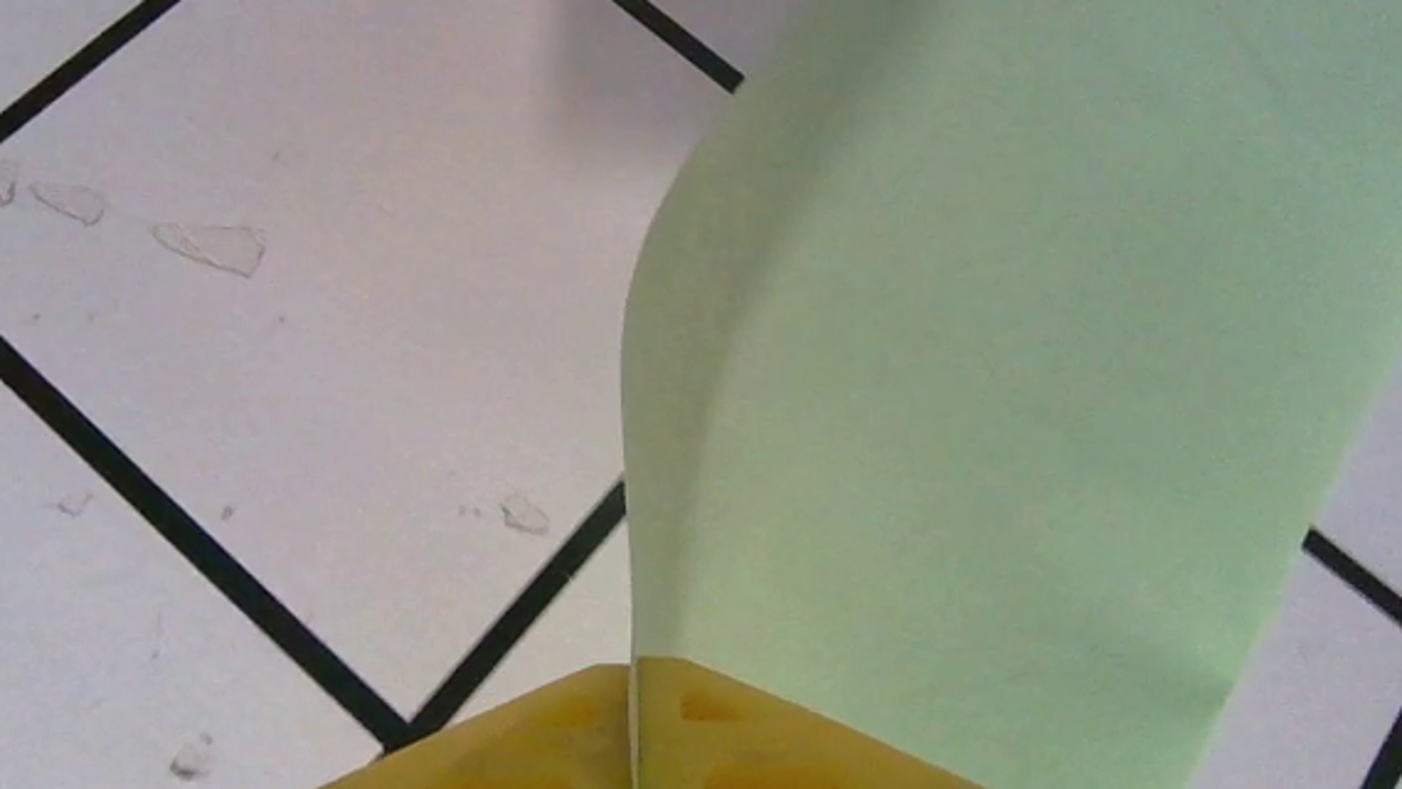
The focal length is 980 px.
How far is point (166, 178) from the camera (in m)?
0.136
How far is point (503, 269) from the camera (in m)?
0.137
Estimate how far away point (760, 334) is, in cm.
13.8
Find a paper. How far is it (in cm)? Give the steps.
Location: (1016, 321)
Endpoints: (690, 161), (1321, 490)
Size in the image = sqrt((1321 - 690)^2 + (490 - 161)^2) = 712 px
Real size: about 10.3 cm
Depth = focal length * real size / size in the image = 980 * 10.3 / 712 = 14.2 cm
